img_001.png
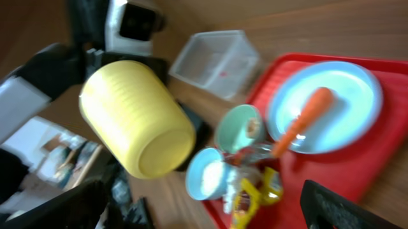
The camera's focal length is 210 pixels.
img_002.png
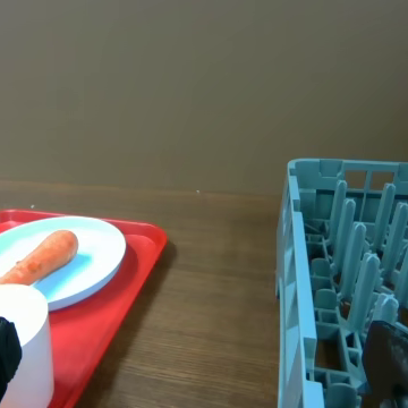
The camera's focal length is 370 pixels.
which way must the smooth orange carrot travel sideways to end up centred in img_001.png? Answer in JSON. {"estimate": "left"}
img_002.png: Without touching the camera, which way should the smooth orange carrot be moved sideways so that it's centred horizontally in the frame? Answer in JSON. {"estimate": "right"}
